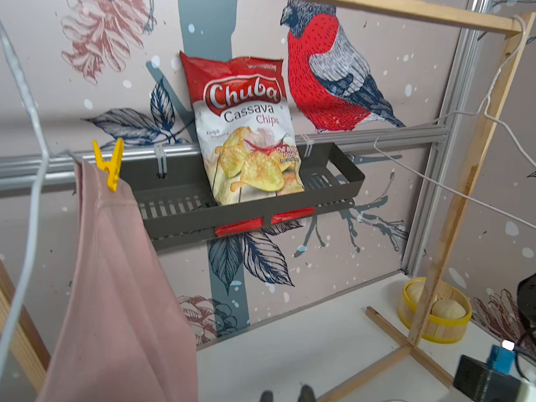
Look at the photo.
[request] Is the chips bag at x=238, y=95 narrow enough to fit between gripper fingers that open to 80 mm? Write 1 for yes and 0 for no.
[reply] 0
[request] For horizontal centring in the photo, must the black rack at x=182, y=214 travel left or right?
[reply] Right
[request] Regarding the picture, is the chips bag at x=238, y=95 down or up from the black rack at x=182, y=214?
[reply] Up
